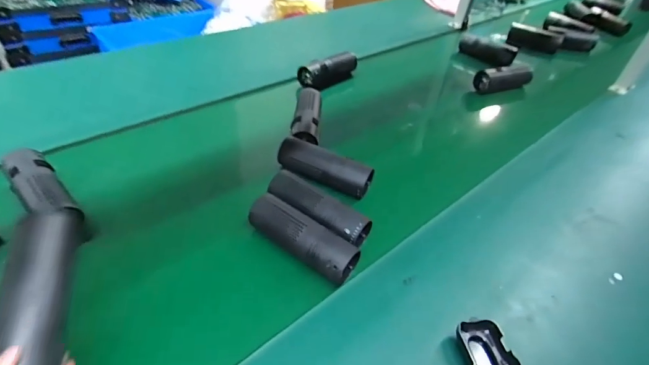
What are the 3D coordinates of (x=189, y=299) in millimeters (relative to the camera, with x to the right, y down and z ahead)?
(-206, 178, 565)

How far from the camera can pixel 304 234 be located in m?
0.503

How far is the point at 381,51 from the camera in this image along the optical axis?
1.145m

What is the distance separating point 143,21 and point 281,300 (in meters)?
1.587

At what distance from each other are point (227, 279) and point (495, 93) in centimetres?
86.1

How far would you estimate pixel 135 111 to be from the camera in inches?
31.19

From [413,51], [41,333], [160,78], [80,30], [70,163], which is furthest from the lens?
[80,30]

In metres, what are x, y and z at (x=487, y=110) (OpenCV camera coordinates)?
(1.043, -0.461, 2.378)

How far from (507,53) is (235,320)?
1.067 meters

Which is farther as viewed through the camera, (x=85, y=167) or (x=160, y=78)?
(x=160, y=78)

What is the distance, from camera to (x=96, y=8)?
58.48 inches

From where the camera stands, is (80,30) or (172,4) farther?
(172,4)

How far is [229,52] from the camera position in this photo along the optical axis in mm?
1028

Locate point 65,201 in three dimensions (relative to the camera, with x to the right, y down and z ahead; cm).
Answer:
(-36.2, 2.6, 52.1)

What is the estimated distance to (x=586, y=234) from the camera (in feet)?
2.107

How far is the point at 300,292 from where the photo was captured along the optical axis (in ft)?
1.858

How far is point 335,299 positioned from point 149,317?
275 mm

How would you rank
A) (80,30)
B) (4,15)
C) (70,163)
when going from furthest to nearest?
(80,30) > (4,15) > (70,163)

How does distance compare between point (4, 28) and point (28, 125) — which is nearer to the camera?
point (28, 125)

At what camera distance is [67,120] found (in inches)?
27.93

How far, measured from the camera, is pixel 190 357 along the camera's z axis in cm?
53.9

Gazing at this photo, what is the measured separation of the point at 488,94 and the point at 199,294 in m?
0.886

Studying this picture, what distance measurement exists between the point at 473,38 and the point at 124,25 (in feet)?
4.551
